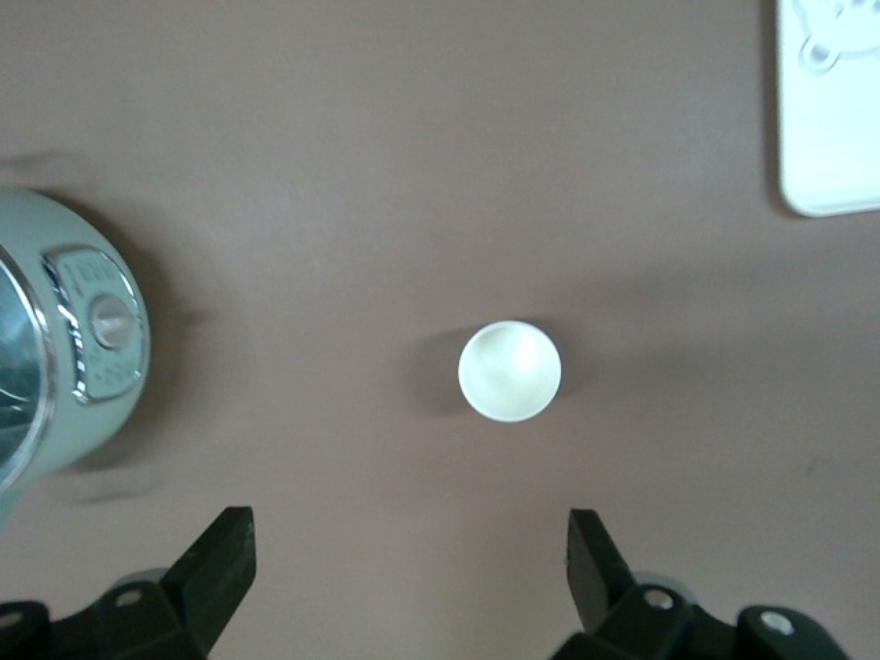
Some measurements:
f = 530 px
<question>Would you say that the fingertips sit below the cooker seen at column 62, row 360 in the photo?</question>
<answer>yes</answer>
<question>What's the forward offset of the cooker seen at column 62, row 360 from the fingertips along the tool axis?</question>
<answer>8.1 in</answer>
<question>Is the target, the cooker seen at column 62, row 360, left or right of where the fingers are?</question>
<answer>left</answer>
